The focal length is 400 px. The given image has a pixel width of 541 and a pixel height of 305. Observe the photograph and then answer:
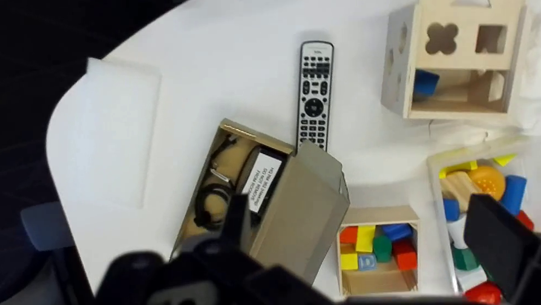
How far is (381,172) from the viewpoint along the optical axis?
2.186 feet

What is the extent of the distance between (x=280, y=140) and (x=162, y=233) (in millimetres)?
268

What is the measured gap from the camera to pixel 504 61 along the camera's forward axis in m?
0.48

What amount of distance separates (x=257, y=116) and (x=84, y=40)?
3.554ft

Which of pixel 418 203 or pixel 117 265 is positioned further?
pixel 418 203

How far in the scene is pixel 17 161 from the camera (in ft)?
5.20

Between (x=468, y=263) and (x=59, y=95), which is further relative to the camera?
(x=59, y=95)

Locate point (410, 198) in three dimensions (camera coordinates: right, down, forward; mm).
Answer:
(238, 79, 675)

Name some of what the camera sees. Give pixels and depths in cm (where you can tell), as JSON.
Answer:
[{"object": "orange block", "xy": [347, 234], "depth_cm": 64.7}, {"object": "small open wooden box", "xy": [379, 214], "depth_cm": 64.9}, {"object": "open cardboard box", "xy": [306, 204]}]

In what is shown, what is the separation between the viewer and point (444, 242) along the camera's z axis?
0.67 meters

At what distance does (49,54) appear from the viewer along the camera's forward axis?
1.48 metres

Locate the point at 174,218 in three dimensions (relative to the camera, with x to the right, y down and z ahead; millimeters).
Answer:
(-167, 116, 706)

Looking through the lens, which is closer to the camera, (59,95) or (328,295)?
(328,295)

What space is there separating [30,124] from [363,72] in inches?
55.03

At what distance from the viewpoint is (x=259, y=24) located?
62.7 centimetres

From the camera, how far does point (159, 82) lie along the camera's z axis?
0.66 meters

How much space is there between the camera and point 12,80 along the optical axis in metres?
1.51

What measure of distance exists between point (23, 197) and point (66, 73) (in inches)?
21.05
